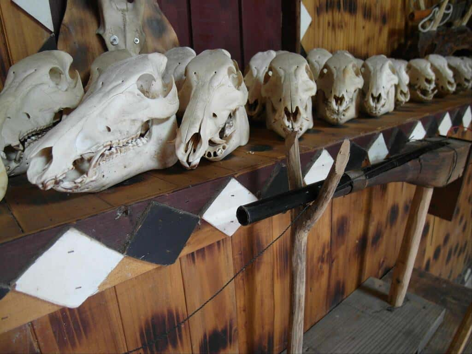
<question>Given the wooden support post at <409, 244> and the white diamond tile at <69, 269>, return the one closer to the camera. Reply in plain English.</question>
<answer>The white diamond tile is nearer.</answer>
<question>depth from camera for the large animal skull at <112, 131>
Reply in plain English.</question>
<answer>The depth is 698 mm.</answer>
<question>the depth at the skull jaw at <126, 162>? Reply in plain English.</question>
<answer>Somewhere near 739 mm.</answer>
